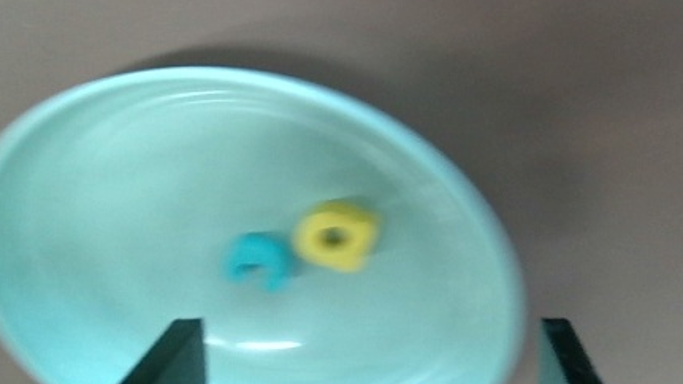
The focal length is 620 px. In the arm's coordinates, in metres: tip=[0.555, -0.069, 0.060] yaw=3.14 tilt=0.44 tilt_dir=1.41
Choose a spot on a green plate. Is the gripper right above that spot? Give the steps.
Green plate: at (91, 176)
Going straight down, the gripper lands at: (394, 198)
Gap right in the image: about -0.110 m
Gap up in the image: about 0.005 m
Image right, in the arm's axes = (cos(yaw), sin(yaw)) = (cos(3.14), sin(3.14)) = (-1.000, 0.002)
Image up, in the arm's axes = (-sin(yaw), cos(yaw)) = (-0.002, -1.000)
Move = gap right * image right + gap up * image up = -0.110 * (-1.000, 0.002) + 0.005 * (-0.002, -1.000) = (0.110, -0.005) m
Goal = tip + move = (0.555, -0.069) + (0.110, -0.005) = (0.665, -0.074) m
Distance to move = sqrt(0.110^2 + (-0.005)^2) = 0.110 m
Lined up (within 0.02 m)? 0.110 >= 0.02, so no
